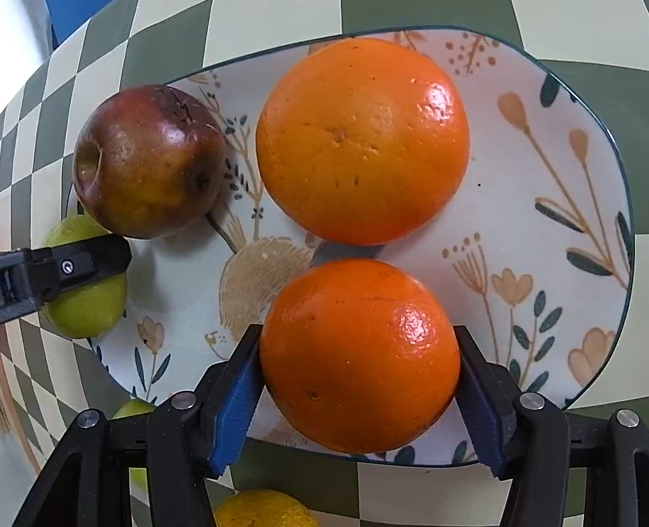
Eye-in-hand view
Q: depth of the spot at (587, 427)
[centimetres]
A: Estimated at 6.0 cm.
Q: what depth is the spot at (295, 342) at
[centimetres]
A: I'd say 8.7 cm.
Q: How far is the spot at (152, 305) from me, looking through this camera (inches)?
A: That's 6.8 in.
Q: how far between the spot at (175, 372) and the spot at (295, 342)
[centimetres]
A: My estimate is 10.9 cm.
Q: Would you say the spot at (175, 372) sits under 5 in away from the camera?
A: no
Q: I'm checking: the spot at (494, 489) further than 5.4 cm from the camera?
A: yes
